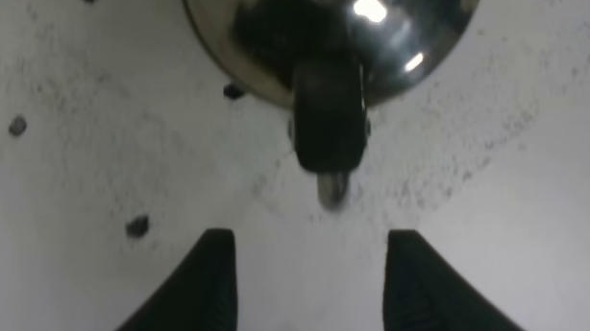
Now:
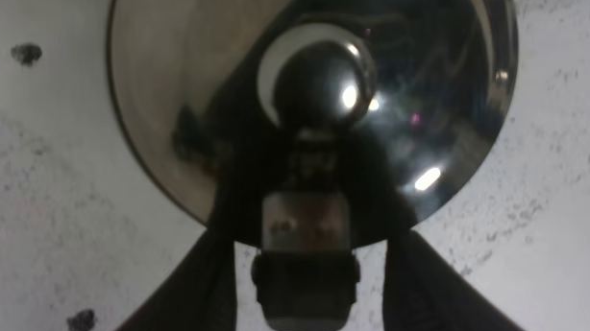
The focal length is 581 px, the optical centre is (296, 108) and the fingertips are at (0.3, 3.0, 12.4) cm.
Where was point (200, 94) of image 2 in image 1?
out of view
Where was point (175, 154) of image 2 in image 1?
[230, 40]
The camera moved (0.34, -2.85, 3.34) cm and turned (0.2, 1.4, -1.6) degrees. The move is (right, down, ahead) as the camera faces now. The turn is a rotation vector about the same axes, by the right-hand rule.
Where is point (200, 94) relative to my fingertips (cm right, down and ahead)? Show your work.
Match in image 1: out of view, so can't triangulate
Depth ≈ 10.6 cm
Right of the camera = (x - centre x) × depth / focal length = (200 - 296) × 10.6 / 581 = -1.8 cm
Down from the camera = (y - centre y) × depth / focal length = (94 - 108) × 10.6 / 581 = -0.3 cm
Offset = (right, down, depth) - fingertips = (-1.8, -0.3, 10.6) - (0.3, 3.0, 12.4) = (-2.1, -3.3, -1.8) cm
Would closing now pinch that exact spot? no
